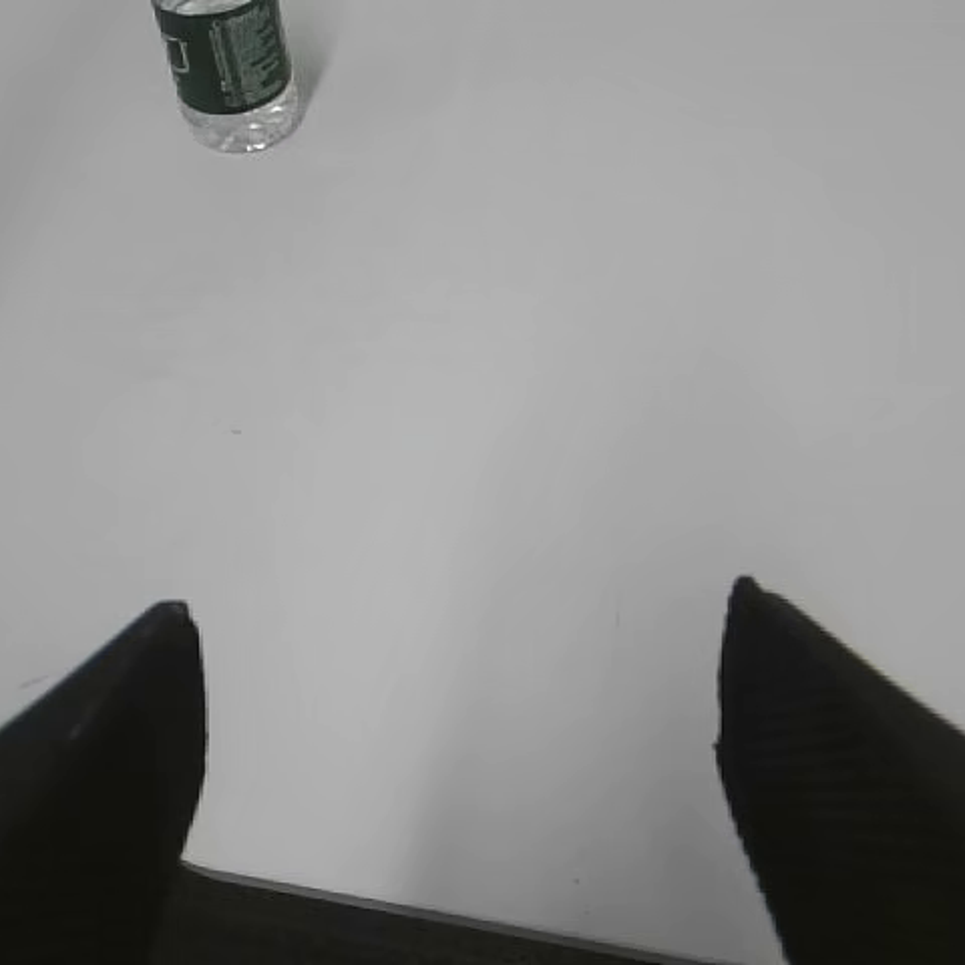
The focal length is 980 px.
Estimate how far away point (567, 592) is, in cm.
37.4
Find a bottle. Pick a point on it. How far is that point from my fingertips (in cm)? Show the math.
Where the fingertips would meet: pixel (461, 652), depth: about 12.1 cm
Bottle: pixel (228, 49), depth: about 47.2 cm
Ahead = object depth - fingertip depth = 47.2 - 12.1 = 35.1 cm
Right of the fingertips: about -11.4 cm
Down from the fingertips: about -21.4 cm
Total distance = sqrt(ahead^2 + right^2 + down^2) = sqrt(35.1^2 + (-11.4)^2 + (-21.4)^2) = 42.7 cm
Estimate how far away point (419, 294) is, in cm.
45.9
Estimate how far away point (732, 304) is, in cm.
45.3
